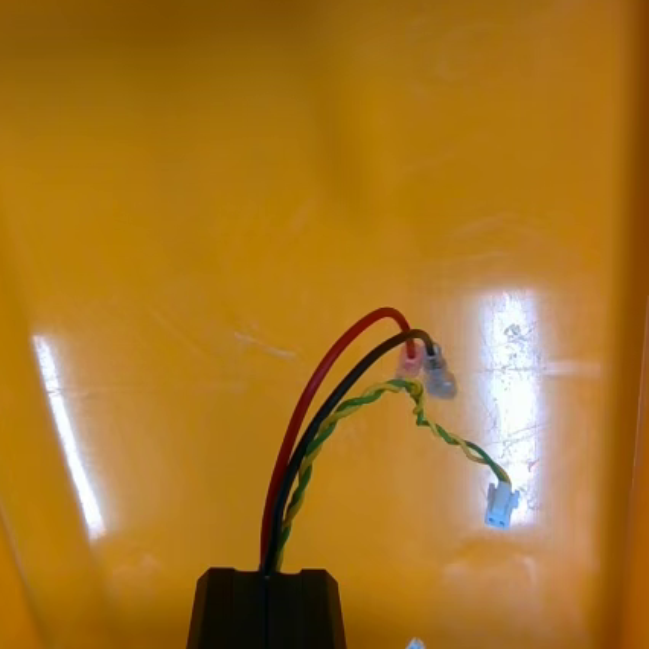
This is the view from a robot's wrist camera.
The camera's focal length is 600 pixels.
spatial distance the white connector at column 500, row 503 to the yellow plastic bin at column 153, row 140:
19.1 centimeters
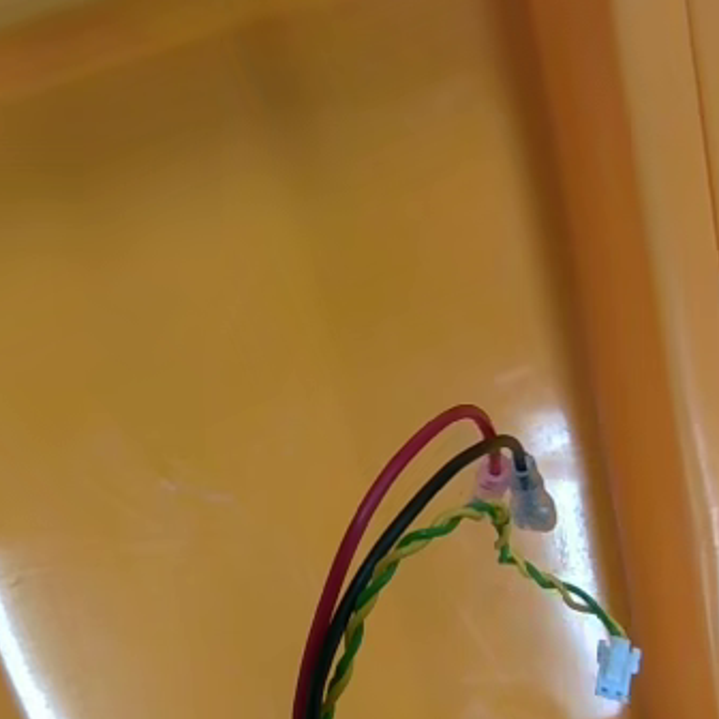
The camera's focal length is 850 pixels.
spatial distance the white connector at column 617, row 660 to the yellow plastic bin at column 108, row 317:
20.6 centimeters
